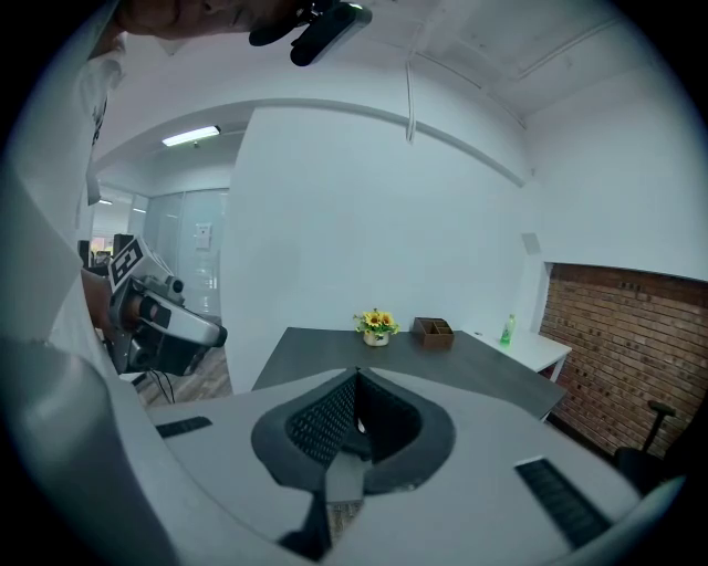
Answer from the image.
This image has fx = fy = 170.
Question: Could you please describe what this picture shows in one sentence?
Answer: A wide-angle view over a gripper shows a room with tables holding a few objects, pale walls, and part of a person with another device at the left.

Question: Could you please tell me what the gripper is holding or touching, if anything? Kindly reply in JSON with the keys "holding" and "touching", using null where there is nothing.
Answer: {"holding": null, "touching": null}

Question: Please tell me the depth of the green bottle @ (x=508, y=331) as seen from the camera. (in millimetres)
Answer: about 815 mm

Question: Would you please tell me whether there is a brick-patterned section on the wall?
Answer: Yes, on the right side.

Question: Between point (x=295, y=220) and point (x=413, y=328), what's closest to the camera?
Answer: point (x=295, y=220)

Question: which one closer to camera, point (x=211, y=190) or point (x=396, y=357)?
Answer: point (x=396, y=357)

